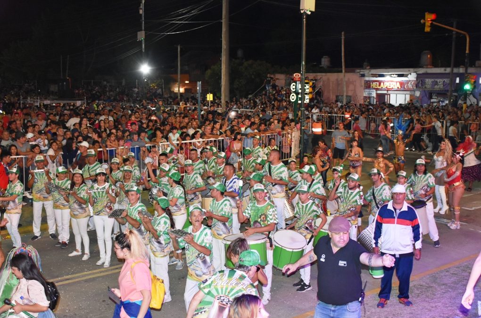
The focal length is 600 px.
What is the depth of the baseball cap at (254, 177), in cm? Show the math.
Opposite edges: (248, 177), (262, 179)
Physical size ≈ 23.3 cm
Apparent size = √((262 - 248)² + (179 - 177)²) = 14 px
Distance from the camera = focal length × physical size / apparent size = 600 × 23.3 / 14 = 998.6 cm
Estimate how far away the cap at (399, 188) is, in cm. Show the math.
Opposite edges: (391, 189), (405, 189)
Physical size ≈ 20.6 cm
Apparent size = 405 - 391 = 14 px
Distance from the camera = focal length × physical size / apparent size = 600 × 20.6 / 14 = 882.9 cm
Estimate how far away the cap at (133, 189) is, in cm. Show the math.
Opposite edges: (125, 190), (140, 192)
Physical size ≈ 22.7 cm
Apparent size = √((140 - 125)² + (192 - 190)²) = 15 px
Distance from the camera = focal length × physical size / apparent size = 600 × 22.7 / 15 = 908.0 cm
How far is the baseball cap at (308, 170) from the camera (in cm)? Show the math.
Opposite edges: (299, 169), (315, 172)
Physical size ≈ 27.7 cm
Apparent size = √((315 - 299)² + (172 - 169)²) = 16 px
Distance from the camera = focal length × physical size / apparent size = 600 × 27.7 / 16 = 1038.8 cm
